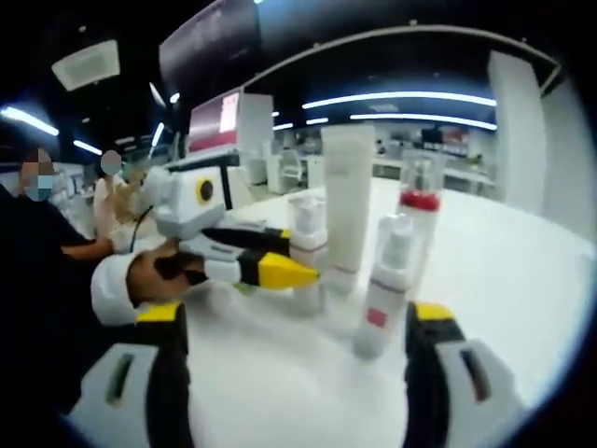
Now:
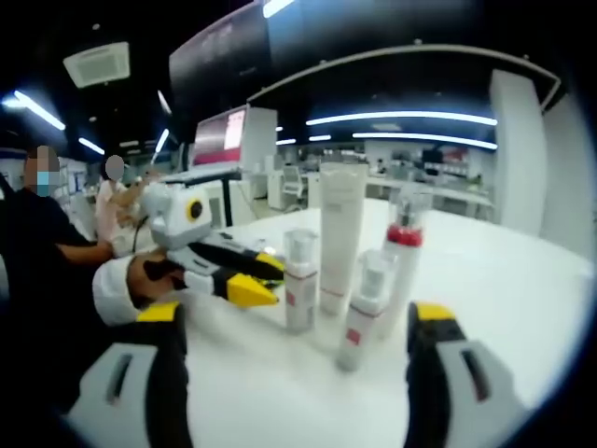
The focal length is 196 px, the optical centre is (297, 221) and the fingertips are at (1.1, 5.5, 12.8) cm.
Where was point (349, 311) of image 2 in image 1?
[369, 287]
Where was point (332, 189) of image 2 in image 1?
[338, 152]
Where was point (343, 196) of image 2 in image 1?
[350, 159]
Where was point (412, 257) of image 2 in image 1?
[430, 224]
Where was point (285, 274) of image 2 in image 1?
[292, 249]
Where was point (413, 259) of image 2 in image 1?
[431, 228]
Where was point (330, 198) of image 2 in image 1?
[336, 162]
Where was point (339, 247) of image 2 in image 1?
[348, 216]
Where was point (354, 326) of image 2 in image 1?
[375, 304]
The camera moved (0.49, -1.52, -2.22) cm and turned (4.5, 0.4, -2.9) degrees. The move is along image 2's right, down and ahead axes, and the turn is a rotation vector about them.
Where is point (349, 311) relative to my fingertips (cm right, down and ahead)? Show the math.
Same point in image 1: (369, 287)
Lens distortion: small
Corrected for the turn = (369, 287) rotated by (-4.5, -0.4, 2.9) degrees = (366, 308)
Disparity in x = 366 - 349 = 17 px
Pixels from centre = 366 - 297 = 69 px
Depth = (focal length * move right - pixels from centre * move ahead) / disparity = (196 * 0.49 - 69 * (-2.22)) / 17 = (96.04 - (-153.18)) / 17 = 249.22 / 17 = 14.7 cm
Right of the camera: about 4.3 cm
Down from the camera: about 7.5 cm
Offset = (right, down, depth) - fingertips = (4.3, 7.5, 14.7) - (1.1, 5.5, 12.8) = (3.2, 2.0, 1.9) cm
Between the fingers? no
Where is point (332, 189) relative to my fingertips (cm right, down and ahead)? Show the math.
Same point in image 1: (338, 152)
Lens distortion: too large to triangulate
Depth: about 20.3 cm
Right of the camera: about 3.7 cm
Down from the camera: about -3.5 cm
Offset = (right, down, depth) - fingertips = (3.7, -3.5, 20.3) - (1.1, 5.5, 12.8) = (2.6, -9.0, 7.5) cm
Between the fingers? no
